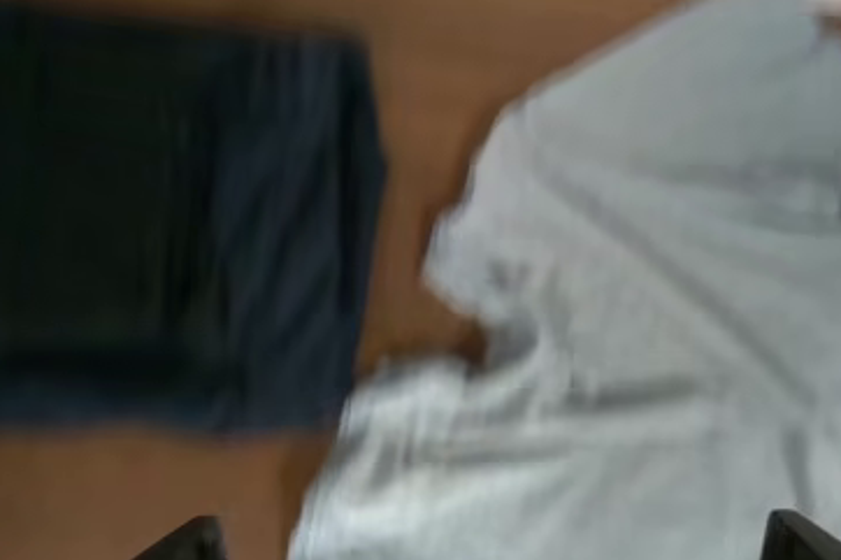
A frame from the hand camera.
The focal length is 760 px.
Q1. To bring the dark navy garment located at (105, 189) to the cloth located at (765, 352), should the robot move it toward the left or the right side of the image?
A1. right

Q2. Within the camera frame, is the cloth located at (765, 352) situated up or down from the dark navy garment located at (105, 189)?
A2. down

